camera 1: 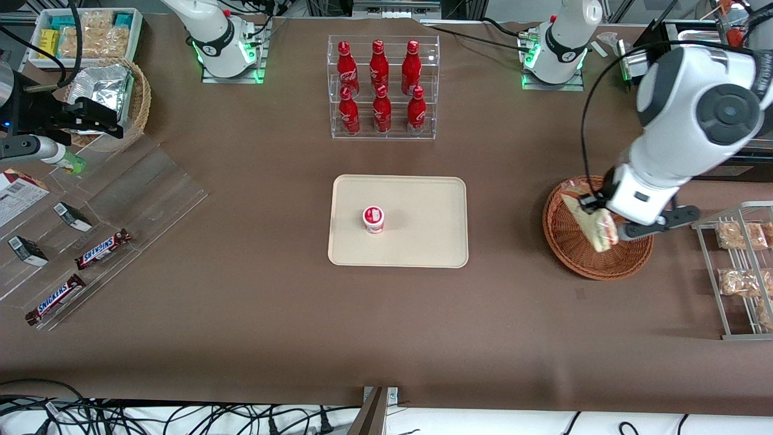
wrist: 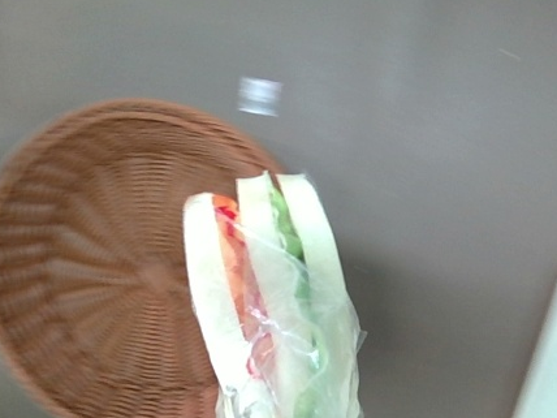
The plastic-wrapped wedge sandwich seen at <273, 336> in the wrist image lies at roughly 0.14 m from the camera.
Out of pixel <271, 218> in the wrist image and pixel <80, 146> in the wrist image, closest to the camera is pixel <271, 218> in the wrist image.
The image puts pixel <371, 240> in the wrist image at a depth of 0.45 m.
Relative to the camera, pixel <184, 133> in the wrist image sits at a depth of 0.43 m.
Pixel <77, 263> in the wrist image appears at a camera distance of 0.48 m.
